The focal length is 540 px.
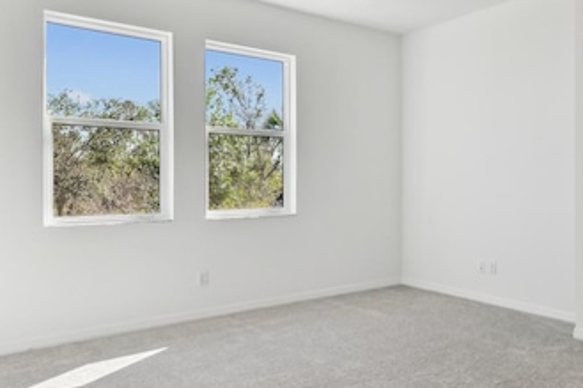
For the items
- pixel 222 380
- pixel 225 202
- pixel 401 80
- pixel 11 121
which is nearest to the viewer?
pixel 222 380

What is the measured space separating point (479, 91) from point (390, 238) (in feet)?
6.19

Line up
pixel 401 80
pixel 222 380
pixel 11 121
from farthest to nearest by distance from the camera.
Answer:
pixel 401 80 → pixel 11 121 → pixel 222 380

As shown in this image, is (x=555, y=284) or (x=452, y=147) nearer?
(x=555, y=284)

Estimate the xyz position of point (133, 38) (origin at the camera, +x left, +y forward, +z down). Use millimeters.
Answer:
(1224, 4504, -1254)

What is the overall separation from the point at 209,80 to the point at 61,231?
1724mm

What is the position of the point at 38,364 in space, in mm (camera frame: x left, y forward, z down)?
(1562, 3727, 1067)

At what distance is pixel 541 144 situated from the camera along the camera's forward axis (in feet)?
14.4

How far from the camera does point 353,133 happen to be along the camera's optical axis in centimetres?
562

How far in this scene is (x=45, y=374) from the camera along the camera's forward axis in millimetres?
3523

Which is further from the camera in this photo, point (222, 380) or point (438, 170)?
point (438, 170)

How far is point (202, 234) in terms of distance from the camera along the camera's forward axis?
474 centimetres

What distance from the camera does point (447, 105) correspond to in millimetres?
5362

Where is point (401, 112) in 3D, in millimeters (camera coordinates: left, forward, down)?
(-1260, 5940, -927)

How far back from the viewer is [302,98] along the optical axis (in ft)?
17.3

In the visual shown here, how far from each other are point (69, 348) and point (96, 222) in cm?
91

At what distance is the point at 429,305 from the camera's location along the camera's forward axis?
4.87 m

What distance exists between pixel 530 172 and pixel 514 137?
37 centimetres

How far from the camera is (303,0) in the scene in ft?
15.9

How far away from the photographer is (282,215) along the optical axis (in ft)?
17.0

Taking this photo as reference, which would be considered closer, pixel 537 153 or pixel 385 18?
pixel 537 153

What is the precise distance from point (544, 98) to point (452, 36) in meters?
1.31

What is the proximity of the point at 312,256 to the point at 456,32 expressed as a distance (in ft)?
8.75
